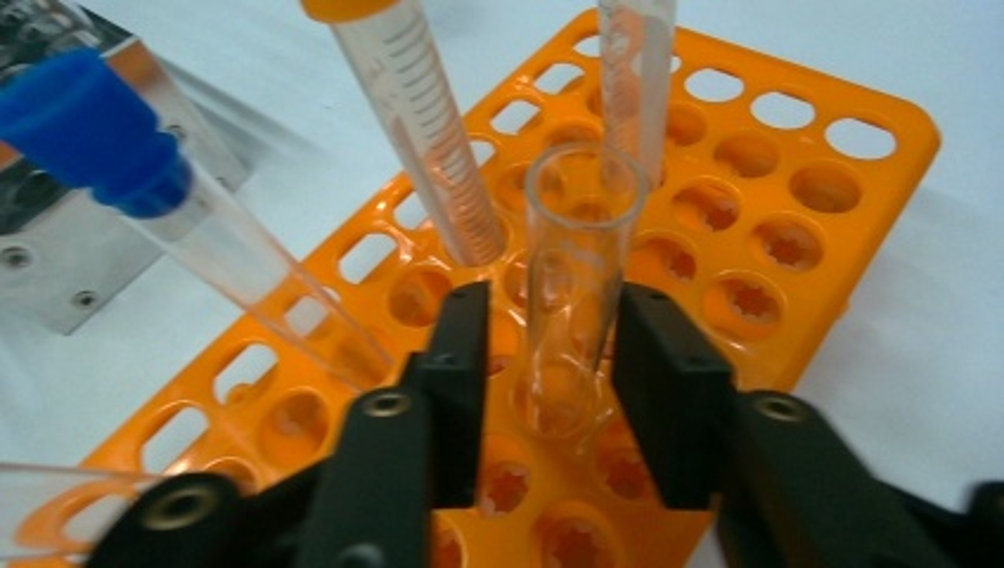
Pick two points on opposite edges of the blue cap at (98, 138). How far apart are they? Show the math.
Real size ~ 1.5 cm
Endpoints: (58, 177), (140, 99)
Size in pixels = sqrt((140 - 58)**2 + (177 - 99)**2) = 113 px
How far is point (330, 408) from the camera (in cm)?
12.5
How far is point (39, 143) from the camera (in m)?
0.062
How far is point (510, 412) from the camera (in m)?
0.118
